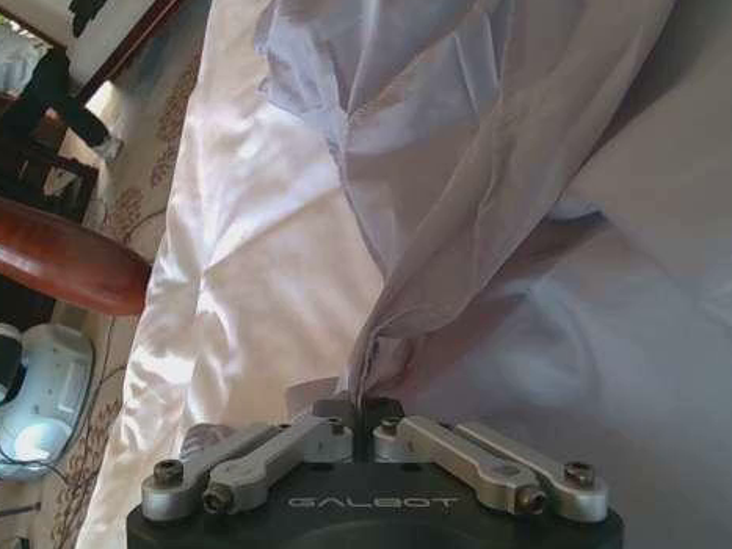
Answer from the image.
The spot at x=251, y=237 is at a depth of 508 millimetres.
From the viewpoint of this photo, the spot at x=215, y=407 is 429 millimetres away.
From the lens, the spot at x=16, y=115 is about 3315 millimetres away.
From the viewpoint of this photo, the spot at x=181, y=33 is 3389 millimetres away.
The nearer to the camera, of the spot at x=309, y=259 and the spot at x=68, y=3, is the spot at x=309, y=259.
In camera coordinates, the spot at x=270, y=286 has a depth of 455 millimetres.
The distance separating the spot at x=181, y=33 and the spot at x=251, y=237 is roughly 3316 millimetres.
